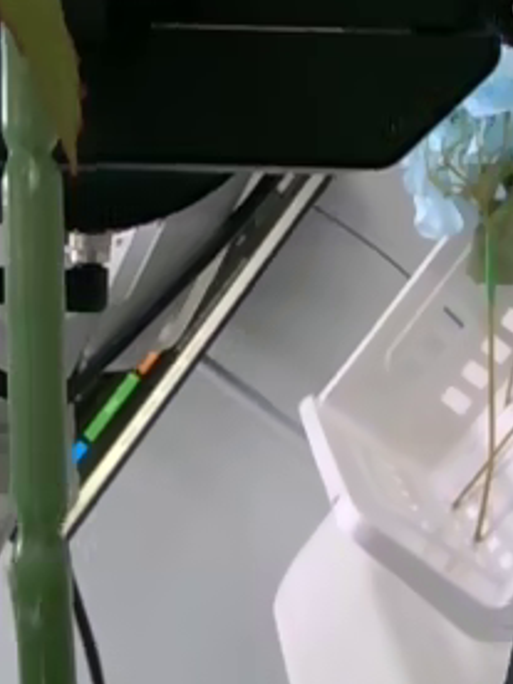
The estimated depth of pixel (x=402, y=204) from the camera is 239.6 centimeters.
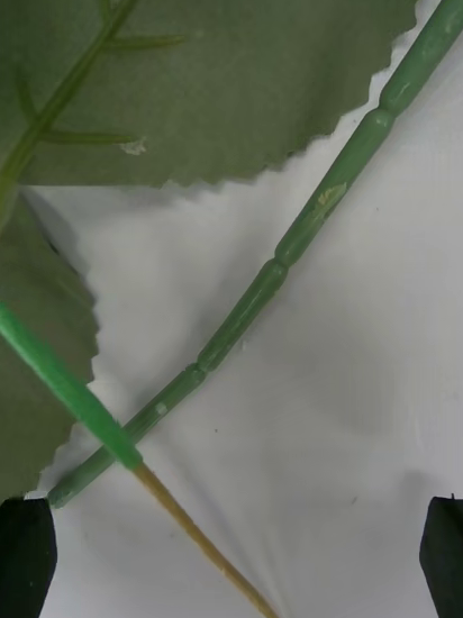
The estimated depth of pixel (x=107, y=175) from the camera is 8.3 centimeters.
